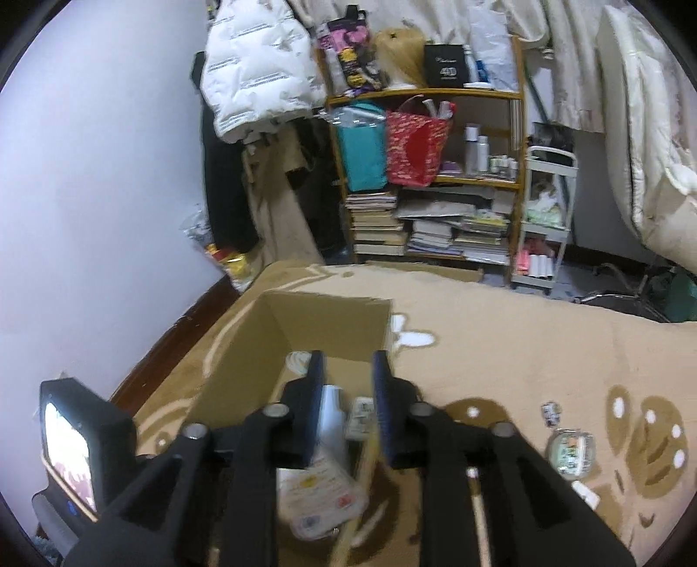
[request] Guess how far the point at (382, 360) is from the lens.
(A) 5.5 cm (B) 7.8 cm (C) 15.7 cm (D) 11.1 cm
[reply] D
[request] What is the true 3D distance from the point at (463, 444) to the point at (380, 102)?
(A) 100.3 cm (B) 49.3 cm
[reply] A
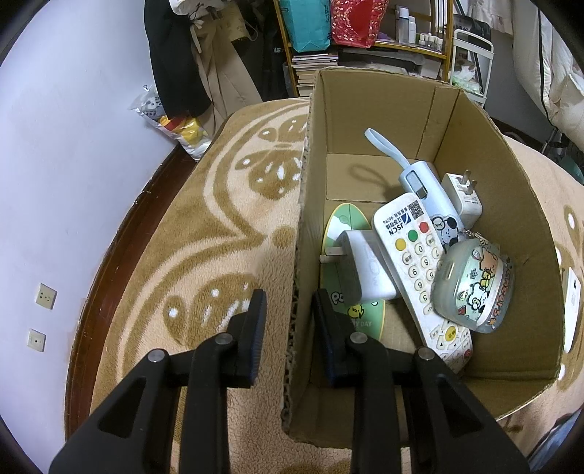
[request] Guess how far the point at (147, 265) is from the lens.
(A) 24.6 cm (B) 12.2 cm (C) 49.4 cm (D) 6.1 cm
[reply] A
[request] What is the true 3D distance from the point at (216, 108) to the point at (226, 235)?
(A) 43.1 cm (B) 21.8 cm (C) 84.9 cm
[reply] C
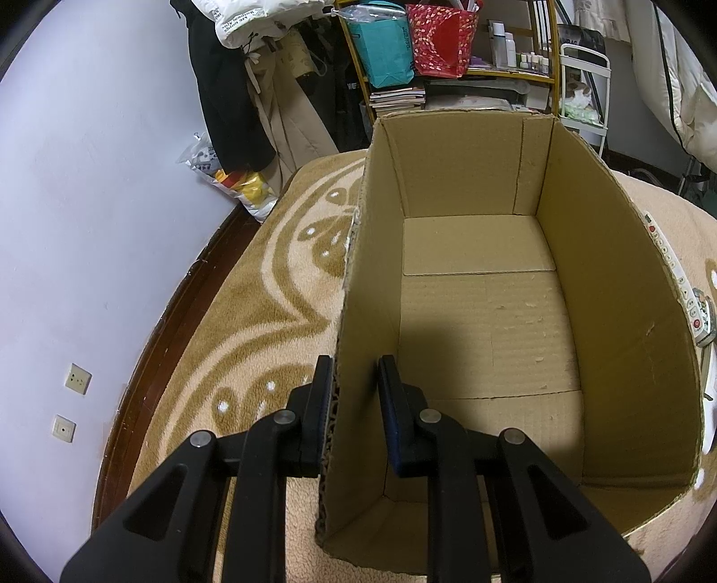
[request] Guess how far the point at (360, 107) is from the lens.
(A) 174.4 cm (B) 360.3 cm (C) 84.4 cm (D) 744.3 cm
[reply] C
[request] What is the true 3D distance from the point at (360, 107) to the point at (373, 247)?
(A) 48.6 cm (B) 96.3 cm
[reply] B
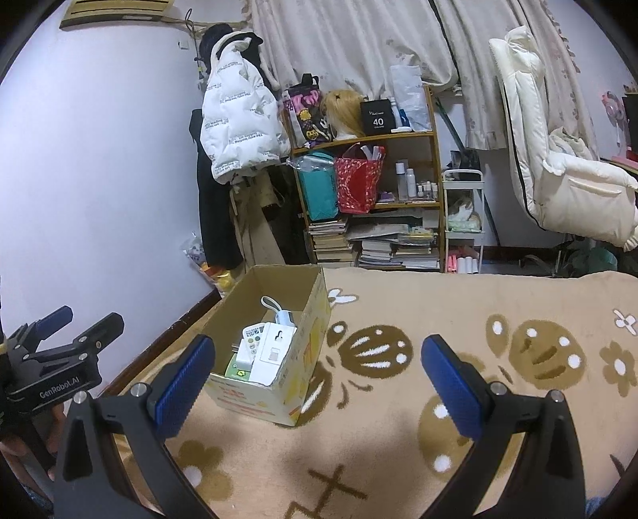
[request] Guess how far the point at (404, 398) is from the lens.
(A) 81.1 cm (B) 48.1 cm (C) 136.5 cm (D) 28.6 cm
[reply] D
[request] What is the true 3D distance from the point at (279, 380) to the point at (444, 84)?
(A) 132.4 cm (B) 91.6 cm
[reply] A
